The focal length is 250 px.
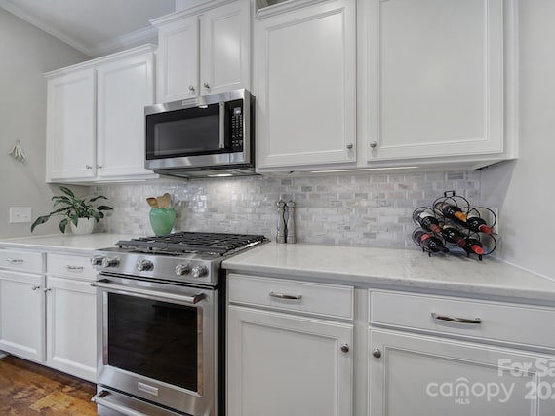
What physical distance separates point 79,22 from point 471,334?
342cm

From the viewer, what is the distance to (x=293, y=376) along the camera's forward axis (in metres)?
1.11

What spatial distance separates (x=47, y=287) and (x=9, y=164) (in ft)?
3.67

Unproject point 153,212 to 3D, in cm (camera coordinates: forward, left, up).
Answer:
(203, 97, -4)

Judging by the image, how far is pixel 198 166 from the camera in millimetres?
1606

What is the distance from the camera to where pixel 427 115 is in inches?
46.7

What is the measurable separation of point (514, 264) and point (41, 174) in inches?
134

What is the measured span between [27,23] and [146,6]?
1.08 metres

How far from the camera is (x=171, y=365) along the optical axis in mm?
1316

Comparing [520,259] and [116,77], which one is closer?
[520,259]

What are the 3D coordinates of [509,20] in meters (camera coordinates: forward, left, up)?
(1.05, -1.00, 0.81)

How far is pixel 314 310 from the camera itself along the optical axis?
1075 mm

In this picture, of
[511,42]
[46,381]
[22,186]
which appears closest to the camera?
[511,42]

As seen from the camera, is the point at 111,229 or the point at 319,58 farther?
the point at 111,229

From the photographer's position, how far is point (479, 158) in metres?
1.11

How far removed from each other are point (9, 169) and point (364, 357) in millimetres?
2883

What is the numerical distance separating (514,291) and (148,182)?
8.08 ft

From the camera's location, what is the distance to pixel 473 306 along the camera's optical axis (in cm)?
86

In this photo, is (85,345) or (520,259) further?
(85,345)

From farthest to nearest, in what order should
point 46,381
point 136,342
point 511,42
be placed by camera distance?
point 46,381
point 136,342
point 511,42

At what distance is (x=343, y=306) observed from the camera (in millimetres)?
1032

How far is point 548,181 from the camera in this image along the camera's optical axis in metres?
0.89

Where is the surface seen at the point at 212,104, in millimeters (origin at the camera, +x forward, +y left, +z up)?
(1560, 395, 630)
